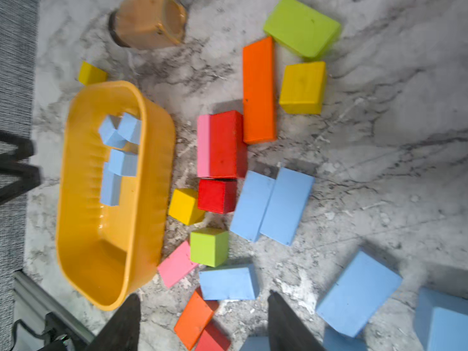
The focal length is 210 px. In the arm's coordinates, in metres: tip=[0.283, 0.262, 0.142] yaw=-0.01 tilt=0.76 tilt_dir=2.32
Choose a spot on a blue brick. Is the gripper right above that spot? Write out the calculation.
Blue brick: pixel (453, 346)
Going straight down, the gripper lands at: (280, 249)
Gap right in the picture ≈ 0.104 m
Gap up in the picture ≈ -0.034 m
Picture right, in the arm's axes = (cos(yaw), sin(yaw)) = (cos(-0.01), sin(-0.01)) = (1.000, -0.010)
Picture up, in the arm's axes = (-sin(yaw), cos(yaw)) = (0.010, 1.000)
Move = gap right × picture right + gap up × picture up = 0.104 × (1.000, -0.010) + (-0.034) × (0.010, 1.000) = (0.104, -0.035) m
Target = tip + move = (0.283, 0.262) + (0.104, -0.035) = (0.387, 0.227) m
Length of the move = √(0.104² + (-0.035)²) = 0.110 m
Lined up (within 0.02 m)? 0.110 ≥ 0.02, so no
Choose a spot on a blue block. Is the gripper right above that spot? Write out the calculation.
Blue block: pixel (293, 184)
Going straight down, the gripper lands at: (280, 249)
Gap right in the picture ≈ 0.016 m
Gap up in the picture ≈ 0.057 m
Picture right, in the arm's axes = (cos(yaw), sin(yaw)) = (cos(-0.01), sin(-0.01)) = (1.000, -0.010)
Picture up, in the arm's axes = (-sin(yaw), cos(yaw)) = (0.010, 1.000)
Move = gap right × picture right + gap up × picture up = 0.016 × (1.000, -0.010) + 0.057 × (0.010, 1.000) = (0.017, 0.057) m
Target = tip + move = (0.283, 0.262) + (0.017, 0.057) = (0.300, 0.319) m
Length of the move = √(0.017² + 0.057²) = 0.059 m
Lined up (within 0.02 m)? 0.059 ≥ 0.02, so no
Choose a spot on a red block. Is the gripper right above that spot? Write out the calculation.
Red block: pixel (213, 346)
Going straight down, the gripper lands at: (280, 249)
Gap right in the picture ≈ -0.067 m
Gap up in the picture ≈ -0.101 m
Picture right, in the arm's axes = (cos(yaw), sin(yaw)) = (cos(-0.01), sin(-0.01)) = (1.000, -0.010)
Picture up, in the arm's axes = (-sin(yaw), cos(yaw)) = (0.010, 1.000)
Move = gap right × picture right + gap up × picture up = -0.067 × (1.000, -0.010) + (-0.101) × (0.010, 1.000) = (-0.068, -0.100) m
Target = tip + move = (0.283, 0.262) + (-0.068, -0.100) = (0.215, 0.162) m
Length of the move = √((-0.068)² + (-0.100)²) = 0.121 m
Lined up (within 0.02 m)? 0.121 ≥ 0.02, so no
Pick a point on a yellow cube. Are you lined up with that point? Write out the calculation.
Yellow cube: pixel (304, 81)
Going straight down, the gripper lands at: (280, 249)
Gap right in the picture ≈ 0.029 m
Gap up in the picture ≈ 0.131 m
Picture right, in the arm's axes = (cos(yaw), sin(yaw)) = (cos(-0.01), sin(-0.01)) = (1.000, -0.010)
Picture up, in the arm's axes = (-sin(yaw), cos(yaw)) = (0.010, 1.000)
Move = gap right × picture right + gap up × picture up = 0.029 × (1.000, -0.010) + 0.131 × (0.010, 1.000) = (0.030, 0.131) m
Target = tip + move = (0.283, 0.262) + (0.030, 0.131) = (0.313, 0.393) m
Length of the move = √(0.030² + 0.131²) = 0.134 m
Lined up (within 0.02 m)? 0.134 ≥ 0.02, so no
